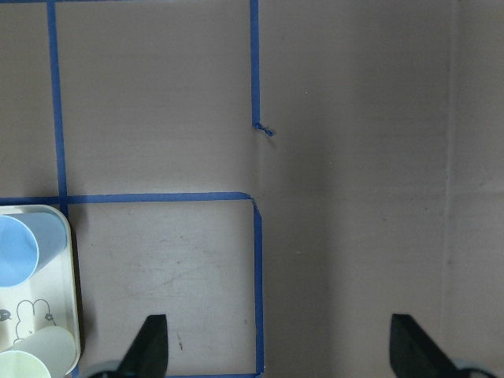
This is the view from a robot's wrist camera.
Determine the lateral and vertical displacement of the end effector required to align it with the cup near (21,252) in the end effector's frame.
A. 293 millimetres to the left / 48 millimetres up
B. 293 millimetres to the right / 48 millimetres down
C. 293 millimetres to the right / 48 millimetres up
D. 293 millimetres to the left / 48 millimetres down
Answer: D
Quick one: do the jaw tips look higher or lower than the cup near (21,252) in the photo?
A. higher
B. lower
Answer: B
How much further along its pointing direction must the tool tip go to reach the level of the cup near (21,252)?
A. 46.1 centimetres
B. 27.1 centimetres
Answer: B
